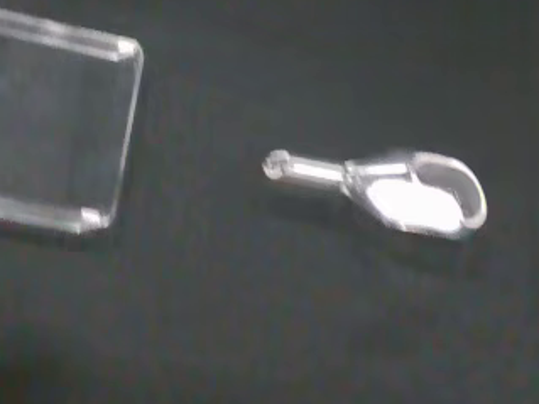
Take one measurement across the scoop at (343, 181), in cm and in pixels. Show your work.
True size ≈ 10.6 cm
Opposite edges: (264, 169), (485, 203)
Size in the image = √((485 − 264)² + (203 − 169)²) = 224 px
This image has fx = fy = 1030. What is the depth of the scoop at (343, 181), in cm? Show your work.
Depth = focal length × true size ÷ size in the image = 1030 × 10.6 ÷ 224 = 48.7 cm
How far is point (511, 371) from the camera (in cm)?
45.7
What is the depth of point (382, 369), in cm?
43.5
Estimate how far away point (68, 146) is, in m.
0.440
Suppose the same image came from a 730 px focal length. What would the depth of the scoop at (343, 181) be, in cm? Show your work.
Depth = focal length × true size ÷ size in the image = 730 × 10.6 ÷ 224 = 34.5 cm
